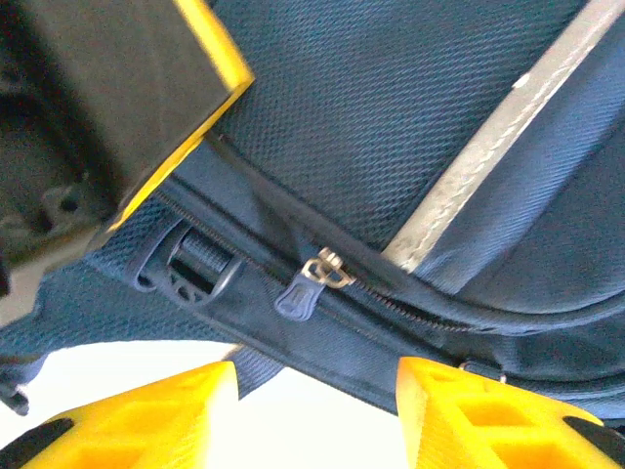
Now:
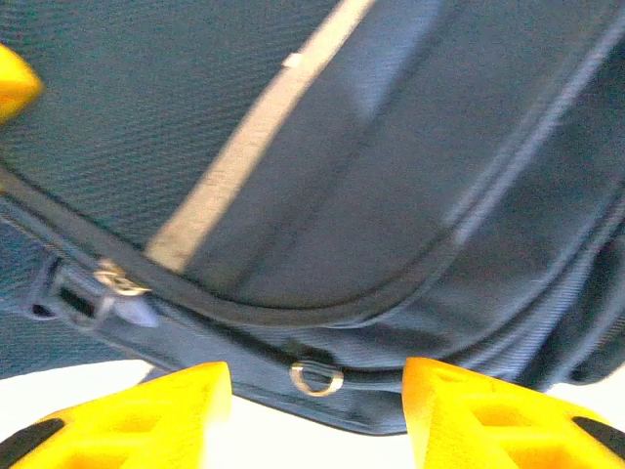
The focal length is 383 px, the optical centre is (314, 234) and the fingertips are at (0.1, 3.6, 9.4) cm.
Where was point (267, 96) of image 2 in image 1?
[497, 113]
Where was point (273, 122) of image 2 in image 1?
[502, 140]
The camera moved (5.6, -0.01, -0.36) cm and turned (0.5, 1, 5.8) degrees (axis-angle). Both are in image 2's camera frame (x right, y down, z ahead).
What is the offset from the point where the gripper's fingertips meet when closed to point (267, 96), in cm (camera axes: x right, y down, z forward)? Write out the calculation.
Same point in image 1: (497, 113)
Lens distortion: small
Without the rotation = (497, 113) rotated by (-0.5, -1, -5.8) degrees = (476, 100)
Shift in x = 476 − 267 = 209 px
Pixels from centre = 476 − 314 = 162 px
Depth = (focal length × move right − pixels from centre × move ahead) / shift = (383 × 5.6 − 162 × (-0.36)) / 209 = (2144.8 − (-58.32)) / 209 = 2203.12 / 209 = 10.5 cm
Right of the camera = (x − centre x) × depth / focal length = (267 − 314) × 10.5 / 383 = -1.3 cm
Down from the camera = (y − centre y) × depth / focal length = (96 − 234) × 10.5 / 383 = -3.8 cm
Offset = (right, down, depth) − fingertips = (-1.3, -3.8, 10.5) − (0.1, 3.6, 9.4) = (-1.4, -7.4, 1.1) cm
Between the fingers? no
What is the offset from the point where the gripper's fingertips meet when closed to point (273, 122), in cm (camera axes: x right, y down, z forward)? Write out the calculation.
Same point in image 1: (502, 140)
Lens distortion: small
Without the rotation = (502, 140) rotated by (-0.5, -1, -5.8) degrees = (483, 126)
Shift in x = 483 − 273 = 210 px
Pixels from centre = 483 − 314 = 169 px
Depth = (focal length × move right − pixels from centre × move ahead) / shift = (383 × 5.6 − 169 × (-0.36)) / 210 = (2144.8 − (-60.84)) / 210 = 2205.64 / 210 = 10.5 cm
Right of the camera = (x − centre x) × depth / focal length = (273 − 314) × 10.5 / 383 = -1.1 cm
Down from the camera = (y − centre y) × depth / focal length = (122 − 234) × 10.5 / 383 = -3.1 cm
Offset = (right, down, depth) − fingertips = (-1.1, -3.1, 10.5) − (0.1, 3.6, 9.4) = (-1.2, -6.7, 1.1) cm
Between the fingers? no
